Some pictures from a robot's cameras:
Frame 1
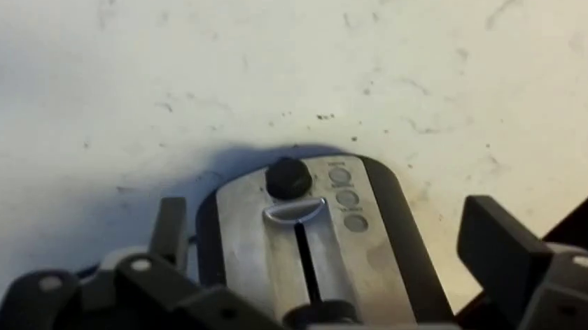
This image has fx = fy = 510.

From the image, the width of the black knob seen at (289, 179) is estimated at 2.8 cm.
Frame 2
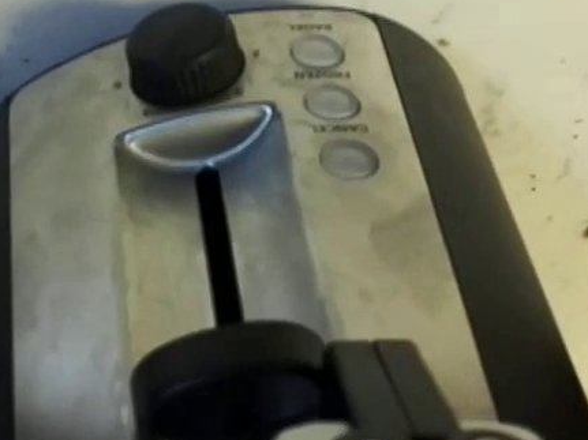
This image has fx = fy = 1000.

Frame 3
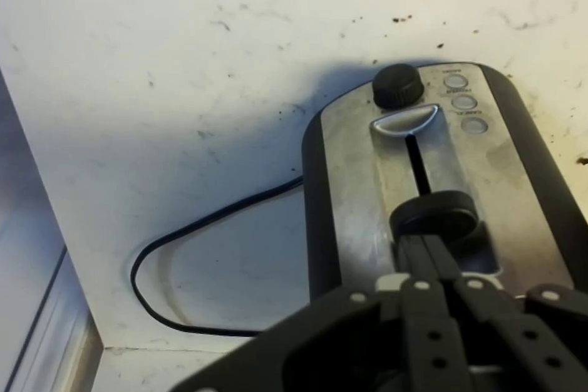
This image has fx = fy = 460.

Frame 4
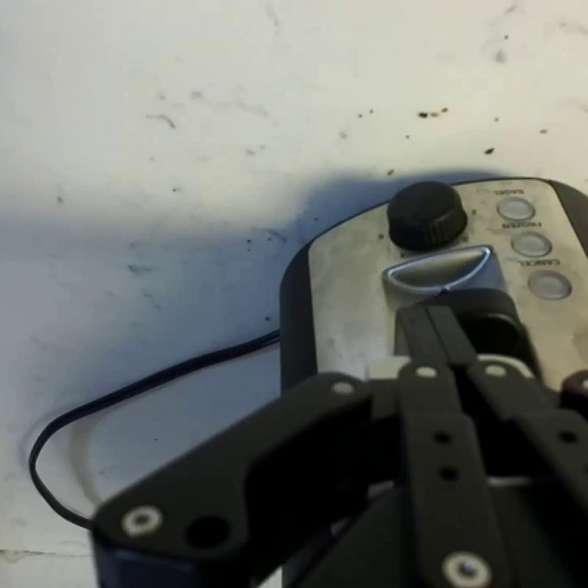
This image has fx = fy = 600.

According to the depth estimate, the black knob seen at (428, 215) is 21.1 cm from the camera.
